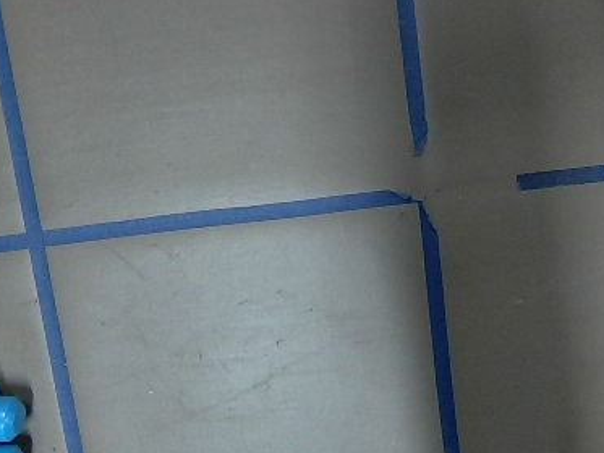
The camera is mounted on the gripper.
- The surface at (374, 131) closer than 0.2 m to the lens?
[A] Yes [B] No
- B
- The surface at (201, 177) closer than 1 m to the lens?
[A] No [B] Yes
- B
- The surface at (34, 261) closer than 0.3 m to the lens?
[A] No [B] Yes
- A
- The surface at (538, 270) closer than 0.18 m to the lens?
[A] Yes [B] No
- B
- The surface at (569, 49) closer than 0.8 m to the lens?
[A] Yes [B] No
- A
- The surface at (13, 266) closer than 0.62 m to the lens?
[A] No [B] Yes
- B
